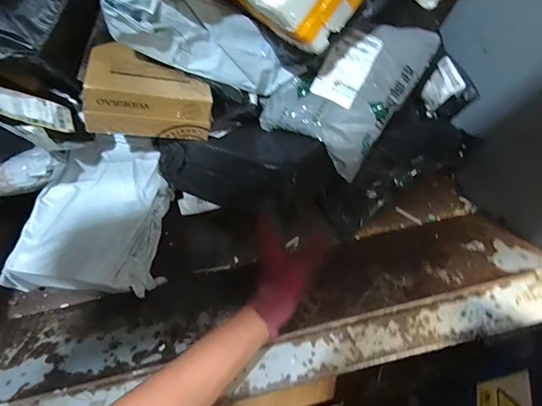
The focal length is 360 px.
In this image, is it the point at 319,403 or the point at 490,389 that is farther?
the point at 319,403

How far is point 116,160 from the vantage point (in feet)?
2.247

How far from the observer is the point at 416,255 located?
2.096ft

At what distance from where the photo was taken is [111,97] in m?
0.545

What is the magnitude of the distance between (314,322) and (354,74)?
41.2 cm

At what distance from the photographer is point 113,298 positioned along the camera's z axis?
2.073 ft

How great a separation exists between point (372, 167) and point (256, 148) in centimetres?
23.4

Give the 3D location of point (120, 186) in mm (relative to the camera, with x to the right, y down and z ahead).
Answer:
(-282, -31, 663)

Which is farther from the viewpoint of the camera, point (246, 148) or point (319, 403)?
point (319, 403)

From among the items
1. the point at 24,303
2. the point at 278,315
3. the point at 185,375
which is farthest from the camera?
the point at 24,303

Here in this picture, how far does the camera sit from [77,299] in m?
0.655

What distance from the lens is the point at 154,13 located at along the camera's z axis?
1.707 ft

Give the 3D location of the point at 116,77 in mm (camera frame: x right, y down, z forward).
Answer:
(-247, -200, 563)

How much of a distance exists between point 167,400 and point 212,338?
0.247 feet

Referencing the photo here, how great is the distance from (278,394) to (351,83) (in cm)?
102.2

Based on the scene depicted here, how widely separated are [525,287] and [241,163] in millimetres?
485

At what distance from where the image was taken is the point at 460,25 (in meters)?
0.688

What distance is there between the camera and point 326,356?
0.511m

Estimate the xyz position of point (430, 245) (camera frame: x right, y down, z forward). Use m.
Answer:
(0.289, 0.077, 0.657)

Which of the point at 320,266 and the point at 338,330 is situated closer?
the point at 338,330

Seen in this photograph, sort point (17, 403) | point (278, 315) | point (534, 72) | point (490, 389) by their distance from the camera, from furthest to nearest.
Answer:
point (490, 389)
point (534, 72)
point (17, 403)
point (278, 315)

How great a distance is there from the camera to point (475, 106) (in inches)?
27.69

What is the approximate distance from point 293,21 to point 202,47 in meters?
0.185
